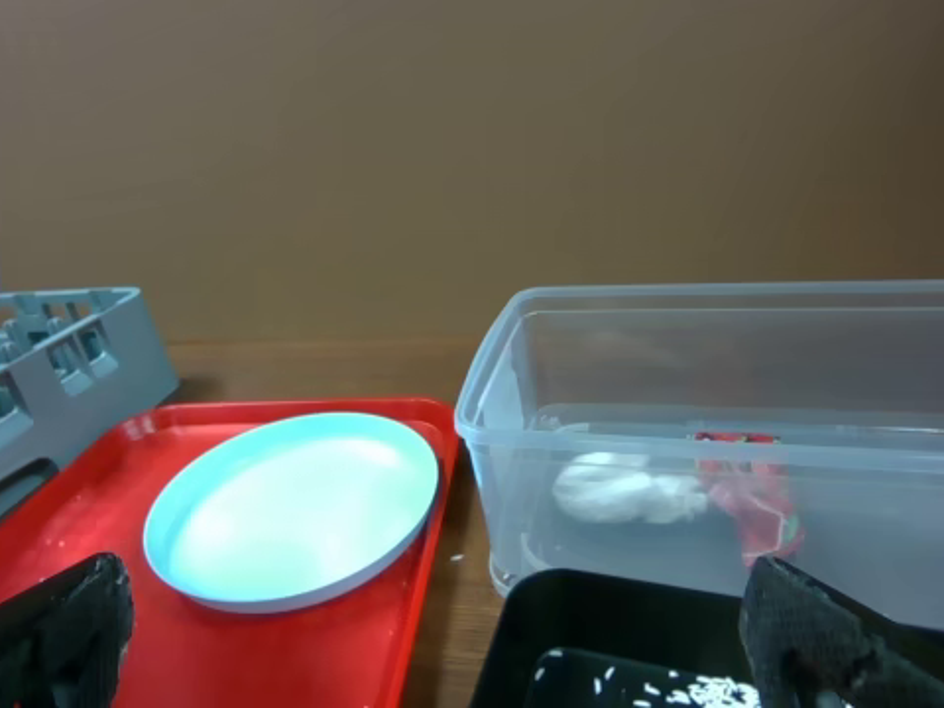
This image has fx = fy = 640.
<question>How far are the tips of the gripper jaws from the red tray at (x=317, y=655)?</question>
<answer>That's about 10 inches.</answer>
